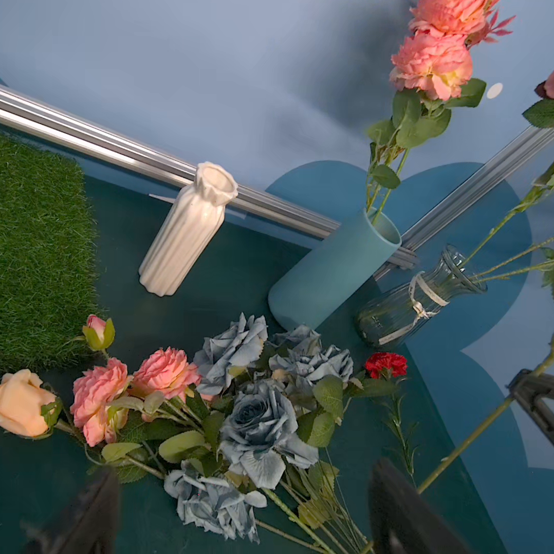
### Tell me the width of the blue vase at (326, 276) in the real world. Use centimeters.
Maybe 8.1 cm.

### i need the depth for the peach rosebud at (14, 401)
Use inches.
Somewhere near 10.8 in.

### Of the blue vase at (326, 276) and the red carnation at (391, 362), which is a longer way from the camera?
Farther: the red carnation

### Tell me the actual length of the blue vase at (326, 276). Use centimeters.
close to 21.6 cm

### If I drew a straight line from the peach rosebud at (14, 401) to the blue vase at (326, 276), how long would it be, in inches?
About 14.9 in, straight-line.

